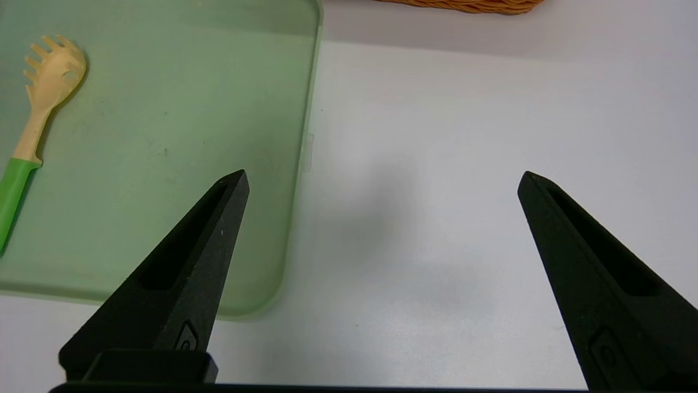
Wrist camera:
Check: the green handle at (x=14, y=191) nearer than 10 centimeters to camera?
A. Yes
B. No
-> B
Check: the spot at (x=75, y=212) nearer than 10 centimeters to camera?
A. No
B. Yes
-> A
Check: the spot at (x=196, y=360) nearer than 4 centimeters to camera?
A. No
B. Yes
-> A
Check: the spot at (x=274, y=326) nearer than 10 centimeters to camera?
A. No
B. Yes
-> A
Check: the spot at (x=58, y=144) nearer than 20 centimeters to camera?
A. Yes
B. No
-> B
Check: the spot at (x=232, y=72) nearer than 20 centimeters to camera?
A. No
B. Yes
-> A
